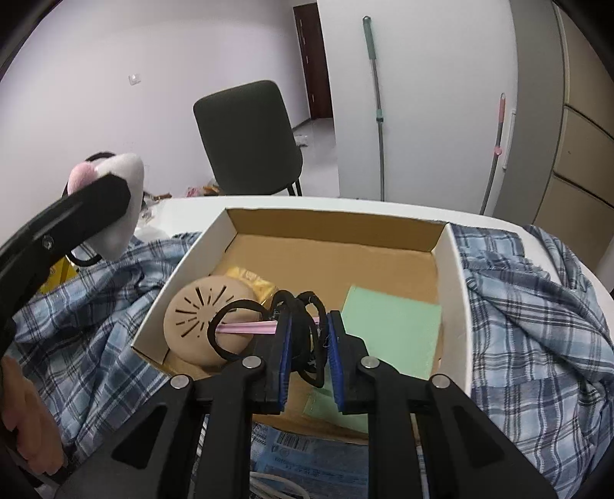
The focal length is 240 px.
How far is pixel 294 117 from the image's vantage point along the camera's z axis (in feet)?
10.353

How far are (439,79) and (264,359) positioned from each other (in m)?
1.240

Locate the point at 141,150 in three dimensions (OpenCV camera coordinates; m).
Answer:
(-1.191, -0.762, 1.268)

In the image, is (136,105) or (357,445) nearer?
(357,445)

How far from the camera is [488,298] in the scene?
172 mm

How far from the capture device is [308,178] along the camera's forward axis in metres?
2.112

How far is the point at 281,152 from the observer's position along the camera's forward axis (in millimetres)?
969

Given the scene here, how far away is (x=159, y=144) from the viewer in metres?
1.400

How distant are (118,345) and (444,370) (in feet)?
0.979

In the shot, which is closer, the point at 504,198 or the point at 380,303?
the point at 380,303

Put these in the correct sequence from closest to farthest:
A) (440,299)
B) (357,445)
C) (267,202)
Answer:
(357,445) → (440,299) → (267,202)

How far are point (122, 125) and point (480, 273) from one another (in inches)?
74.53

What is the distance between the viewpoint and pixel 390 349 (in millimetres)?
136

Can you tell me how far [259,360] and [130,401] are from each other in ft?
0.637

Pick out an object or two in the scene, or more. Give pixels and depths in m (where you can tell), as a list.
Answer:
- open cardboard box (449, 265): 0.175 m
- white table (184, 203): 0.400 m
- blue plaid shirt (529, 307)
- green sponge sheet (391, 326): 0.145 m
- dark chair (246, 138): 0.854 m
- beige round puff (191, 310): 0.169 m

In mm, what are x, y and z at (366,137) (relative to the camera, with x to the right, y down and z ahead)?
(317, -626, 1102)

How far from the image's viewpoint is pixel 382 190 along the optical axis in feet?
4.222

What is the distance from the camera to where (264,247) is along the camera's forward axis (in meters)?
0.261
